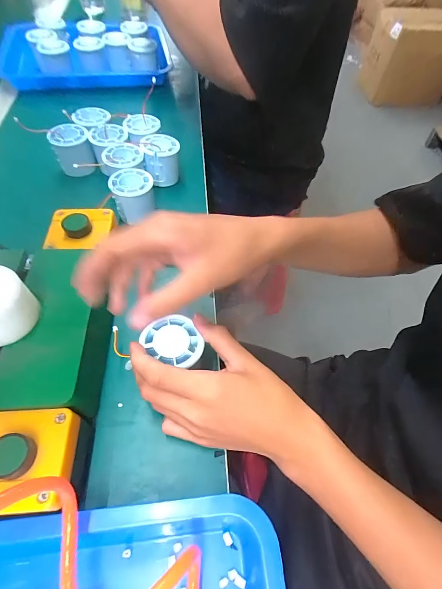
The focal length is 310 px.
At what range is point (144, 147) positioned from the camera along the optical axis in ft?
1.456

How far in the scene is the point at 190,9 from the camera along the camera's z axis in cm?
44.3

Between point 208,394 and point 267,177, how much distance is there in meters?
0.621

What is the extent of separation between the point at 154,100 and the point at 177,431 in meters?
0.603

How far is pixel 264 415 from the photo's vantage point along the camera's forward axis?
23.7cm

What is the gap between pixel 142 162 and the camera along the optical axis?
0.447m

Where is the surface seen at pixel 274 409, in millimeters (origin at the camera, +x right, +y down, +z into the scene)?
(43, 93, 242)

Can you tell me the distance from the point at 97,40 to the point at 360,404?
81.2 cm

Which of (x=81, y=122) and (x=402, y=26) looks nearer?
(x=81, y=122)

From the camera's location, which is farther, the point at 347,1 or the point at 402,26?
the point at 402,26

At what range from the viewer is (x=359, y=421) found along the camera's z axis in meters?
0.392

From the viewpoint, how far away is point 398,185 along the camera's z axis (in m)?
2.039

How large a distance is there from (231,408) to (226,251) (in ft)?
0.394

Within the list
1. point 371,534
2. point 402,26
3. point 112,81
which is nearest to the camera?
point 371,534

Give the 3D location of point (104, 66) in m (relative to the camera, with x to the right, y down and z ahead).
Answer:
(-0.239, -0.469, 0.662)

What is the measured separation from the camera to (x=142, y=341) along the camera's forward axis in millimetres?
273

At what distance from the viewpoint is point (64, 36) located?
657 millimetres

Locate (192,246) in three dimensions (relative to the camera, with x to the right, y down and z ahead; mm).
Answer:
(-20, -35, 229)

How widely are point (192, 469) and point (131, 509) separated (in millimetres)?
58

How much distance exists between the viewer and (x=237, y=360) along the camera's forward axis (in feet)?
0.855

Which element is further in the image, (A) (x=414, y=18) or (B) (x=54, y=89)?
(A) (x=414, y=18)

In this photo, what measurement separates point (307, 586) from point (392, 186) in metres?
2.235

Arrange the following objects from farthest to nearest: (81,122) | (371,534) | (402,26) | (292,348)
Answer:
(402,26), (292,348), (81,122), (371,534)
